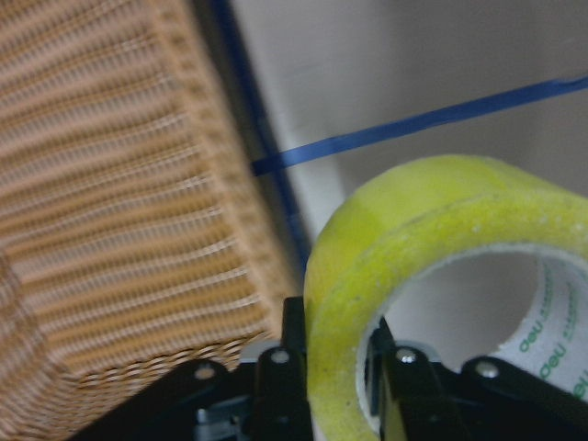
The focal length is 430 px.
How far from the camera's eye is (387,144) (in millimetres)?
268

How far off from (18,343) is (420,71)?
333 millimetres

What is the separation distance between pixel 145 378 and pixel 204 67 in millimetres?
220

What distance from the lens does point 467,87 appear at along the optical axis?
254mm

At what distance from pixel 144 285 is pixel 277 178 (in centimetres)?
11.8

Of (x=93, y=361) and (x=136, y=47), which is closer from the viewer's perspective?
(x=136, y=47)

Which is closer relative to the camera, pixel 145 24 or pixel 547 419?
pixel 547 419

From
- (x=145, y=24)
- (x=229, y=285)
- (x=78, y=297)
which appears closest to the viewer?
(x=145, y=24)

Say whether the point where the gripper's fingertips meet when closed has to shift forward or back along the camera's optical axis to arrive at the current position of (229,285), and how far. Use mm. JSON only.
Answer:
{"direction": "forward", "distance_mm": 126}

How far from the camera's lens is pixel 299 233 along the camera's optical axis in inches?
11.32

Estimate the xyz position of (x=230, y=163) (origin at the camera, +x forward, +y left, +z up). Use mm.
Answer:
(216, 36, 28)

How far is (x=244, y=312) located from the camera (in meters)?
0.29

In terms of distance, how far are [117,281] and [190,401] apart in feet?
0.75

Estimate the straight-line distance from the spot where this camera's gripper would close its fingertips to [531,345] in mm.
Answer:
82

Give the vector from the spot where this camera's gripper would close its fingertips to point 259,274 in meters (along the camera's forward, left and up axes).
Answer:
(0.073, 0.034, 0.009)

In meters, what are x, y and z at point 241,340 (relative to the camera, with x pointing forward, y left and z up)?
(0.295, 0.041, -0.083)

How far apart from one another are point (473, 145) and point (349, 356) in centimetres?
18.8

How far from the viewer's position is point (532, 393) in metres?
0.10

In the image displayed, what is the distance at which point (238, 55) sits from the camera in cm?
26.0

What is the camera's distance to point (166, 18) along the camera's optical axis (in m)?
0.20

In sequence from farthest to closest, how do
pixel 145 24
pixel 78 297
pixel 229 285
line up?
pixel 78 297
pixel 229 285
pixel 145 24

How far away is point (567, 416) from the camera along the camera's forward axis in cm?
8.8

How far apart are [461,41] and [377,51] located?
48mm

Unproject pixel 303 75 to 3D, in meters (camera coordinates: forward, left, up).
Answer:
(0.261, -0.001, 0.087)

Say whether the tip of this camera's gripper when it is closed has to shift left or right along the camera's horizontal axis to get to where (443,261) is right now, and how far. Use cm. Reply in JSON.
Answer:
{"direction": "right", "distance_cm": 2.6}

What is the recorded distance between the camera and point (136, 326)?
30.5 cm
